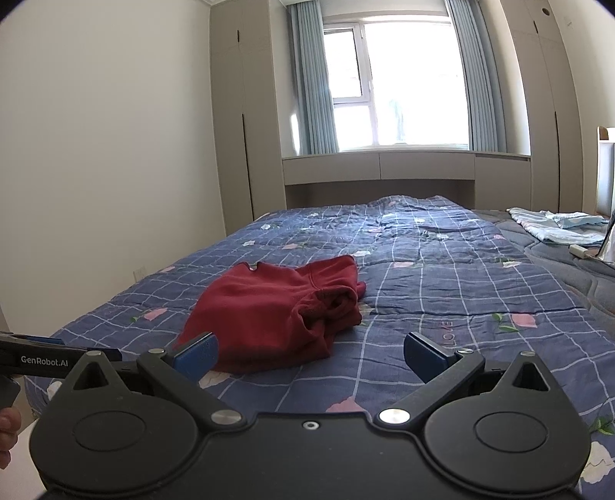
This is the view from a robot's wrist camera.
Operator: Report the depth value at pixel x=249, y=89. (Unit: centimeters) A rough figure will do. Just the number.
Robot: 185
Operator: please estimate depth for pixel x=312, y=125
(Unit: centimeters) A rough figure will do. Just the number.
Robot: 224
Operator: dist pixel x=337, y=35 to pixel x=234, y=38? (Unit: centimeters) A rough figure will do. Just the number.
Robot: 102
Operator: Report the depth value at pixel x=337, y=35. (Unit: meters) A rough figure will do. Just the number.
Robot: 2.10
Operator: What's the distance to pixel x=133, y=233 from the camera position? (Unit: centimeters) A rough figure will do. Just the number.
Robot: 136
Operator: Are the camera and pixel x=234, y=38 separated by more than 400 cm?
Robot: no
